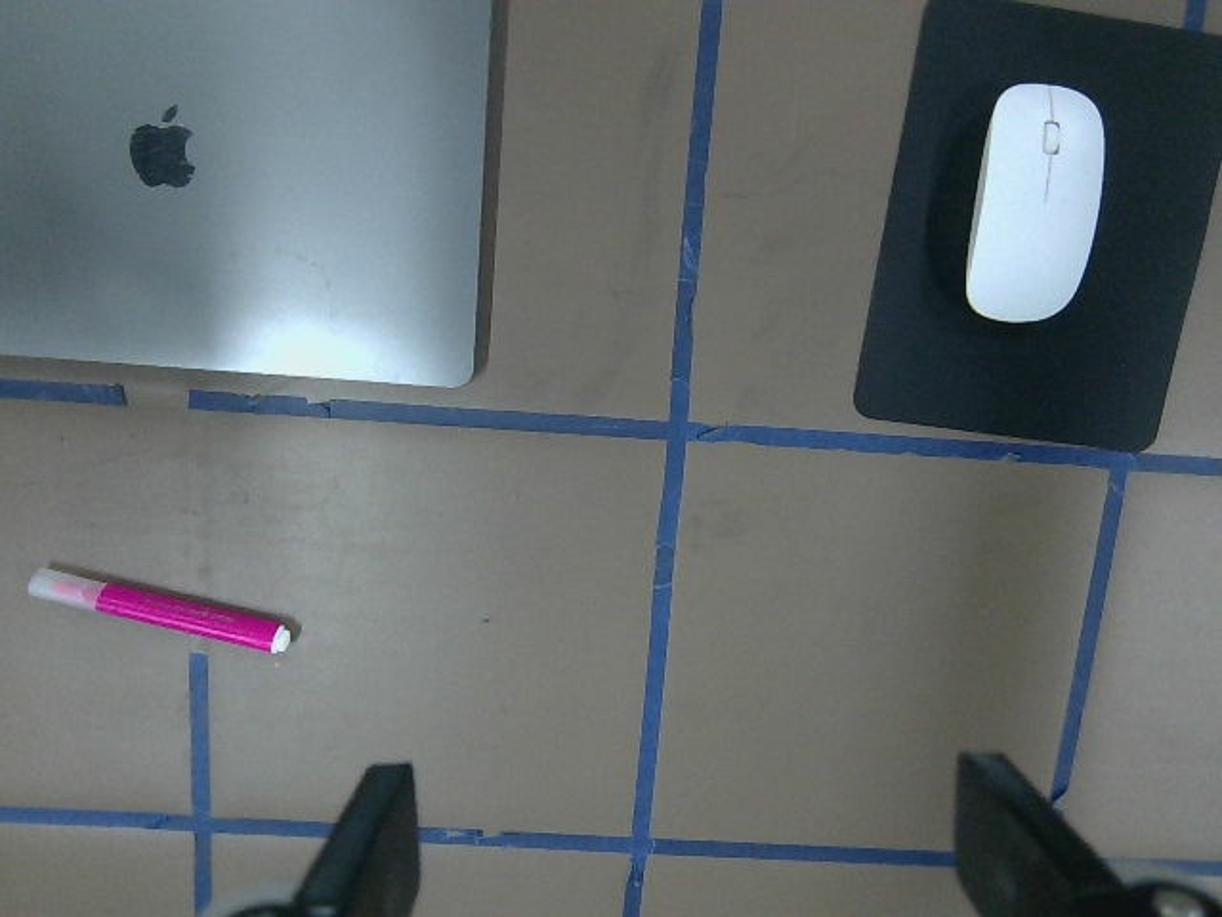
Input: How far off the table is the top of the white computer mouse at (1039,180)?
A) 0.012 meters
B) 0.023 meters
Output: B
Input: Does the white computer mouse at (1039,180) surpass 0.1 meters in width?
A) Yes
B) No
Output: B
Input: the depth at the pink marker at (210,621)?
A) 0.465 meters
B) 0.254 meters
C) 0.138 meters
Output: A
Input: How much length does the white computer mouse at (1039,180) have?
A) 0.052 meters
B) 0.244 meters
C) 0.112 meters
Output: C
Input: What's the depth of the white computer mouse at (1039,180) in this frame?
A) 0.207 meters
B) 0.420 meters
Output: B
